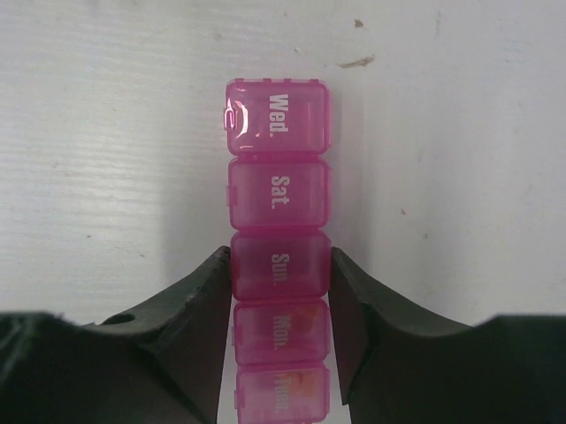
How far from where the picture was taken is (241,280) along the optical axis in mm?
133

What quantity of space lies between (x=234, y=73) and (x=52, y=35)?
74 mm

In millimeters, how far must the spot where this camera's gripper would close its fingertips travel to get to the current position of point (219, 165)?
47

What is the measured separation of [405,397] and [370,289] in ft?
0.12

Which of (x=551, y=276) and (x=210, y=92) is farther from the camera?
(x=551, y=276)

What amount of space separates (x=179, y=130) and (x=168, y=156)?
1.2cm

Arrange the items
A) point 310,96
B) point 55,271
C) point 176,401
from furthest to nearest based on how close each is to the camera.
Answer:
point 55,271 → point 310,96 → point 176,401

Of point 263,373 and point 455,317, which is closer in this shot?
point 263,373

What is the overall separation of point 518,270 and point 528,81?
0.09 meters

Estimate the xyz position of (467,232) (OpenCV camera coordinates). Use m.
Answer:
(0.089, 0.009, 0.166)

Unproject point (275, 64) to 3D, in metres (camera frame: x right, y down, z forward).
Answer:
(-0.004, -0.065, 0.147)

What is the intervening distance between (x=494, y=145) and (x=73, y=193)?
192mm

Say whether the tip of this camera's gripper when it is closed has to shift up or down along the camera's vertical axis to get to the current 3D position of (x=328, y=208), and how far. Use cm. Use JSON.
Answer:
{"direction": "up", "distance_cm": 2.0}

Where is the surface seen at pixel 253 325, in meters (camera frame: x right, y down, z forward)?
(-0.012, 0.044, 0.136)

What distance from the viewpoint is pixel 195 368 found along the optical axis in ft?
0.28

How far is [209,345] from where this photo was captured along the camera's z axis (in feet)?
0.33

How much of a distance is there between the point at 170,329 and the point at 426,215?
0.13 metres

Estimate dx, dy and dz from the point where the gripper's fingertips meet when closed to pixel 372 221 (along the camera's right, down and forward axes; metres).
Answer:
(0.043, -0.014, 0.011)

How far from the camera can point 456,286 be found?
16.9 centimetres

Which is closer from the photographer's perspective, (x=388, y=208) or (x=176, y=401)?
(x=176, y=401)

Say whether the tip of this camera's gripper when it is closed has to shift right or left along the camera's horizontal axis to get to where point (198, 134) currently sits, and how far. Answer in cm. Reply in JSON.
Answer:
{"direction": "left", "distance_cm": 3.5}

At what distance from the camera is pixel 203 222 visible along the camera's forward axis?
0.15m

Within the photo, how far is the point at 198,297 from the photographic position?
9.2cm

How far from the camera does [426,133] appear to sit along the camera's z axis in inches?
6.19

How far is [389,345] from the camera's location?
62mm

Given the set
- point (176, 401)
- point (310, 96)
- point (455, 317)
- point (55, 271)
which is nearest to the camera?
point (176, 401)

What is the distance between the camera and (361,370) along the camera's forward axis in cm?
8.4
